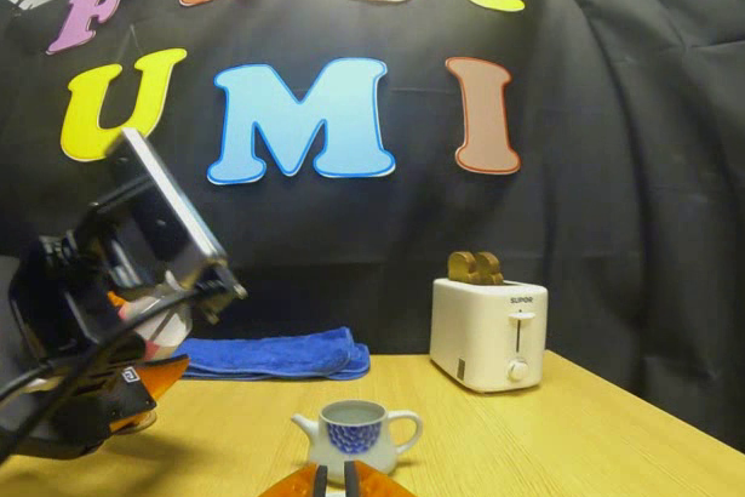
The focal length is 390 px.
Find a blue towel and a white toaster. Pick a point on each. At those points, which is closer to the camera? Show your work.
Blue towel: at (321, 354), depth ≈ 62.7 cm
White toaster: at (488, 318), depth ≈ 48.0 cm
Depths: 48.0 < 62.7
Closer to the camera: white toaster
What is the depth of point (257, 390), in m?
0.543
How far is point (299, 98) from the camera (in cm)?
66.8
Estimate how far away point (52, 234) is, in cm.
67.4
